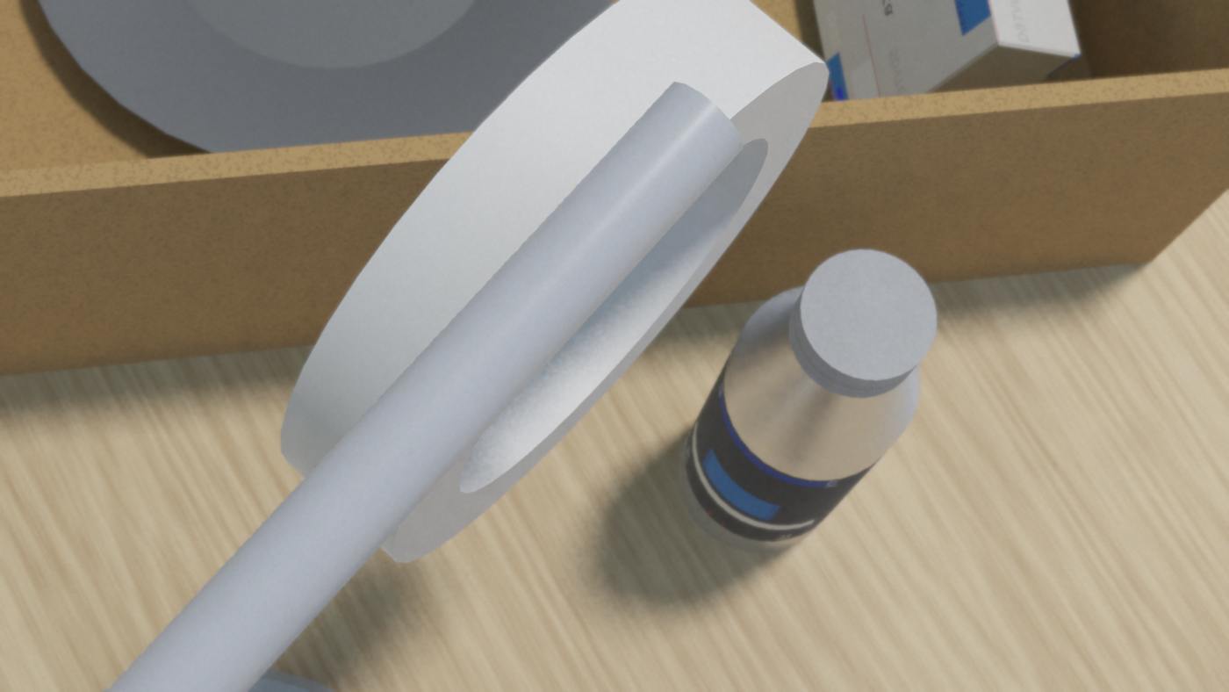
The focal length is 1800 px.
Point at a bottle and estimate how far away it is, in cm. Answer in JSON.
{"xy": [808, 401], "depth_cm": 40.5}
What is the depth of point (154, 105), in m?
0.515
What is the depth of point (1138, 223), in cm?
51.7
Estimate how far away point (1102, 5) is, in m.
0.555
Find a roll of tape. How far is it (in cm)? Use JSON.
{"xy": [514, 202], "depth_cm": 24.5}
